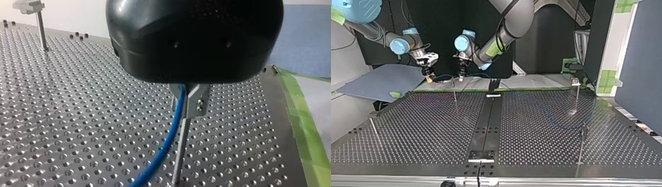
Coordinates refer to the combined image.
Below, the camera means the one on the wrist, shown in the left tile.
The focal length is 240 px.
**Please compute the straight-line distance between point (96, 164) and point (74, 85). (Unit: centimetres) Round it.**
21 centimetres.

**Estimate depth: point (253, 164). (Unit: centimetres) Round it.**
31 centimetres.

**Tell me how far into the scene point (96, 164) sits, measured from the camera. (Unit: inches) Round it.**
11 inches.

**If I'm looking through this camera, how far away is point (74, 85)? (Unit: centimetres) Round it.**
44 centimetres.

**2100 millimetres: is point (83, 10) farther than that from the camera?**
No.

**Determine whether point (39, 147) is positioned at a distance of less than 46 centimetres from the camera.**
Yes.

